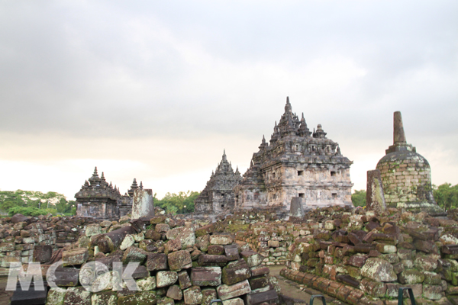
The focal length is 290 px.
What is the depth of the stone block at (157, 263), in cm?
452.0
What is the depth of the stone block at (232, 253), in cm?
487.5
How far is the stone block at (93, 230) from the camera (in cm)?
550.8
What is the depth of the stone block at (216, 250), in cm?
486.7
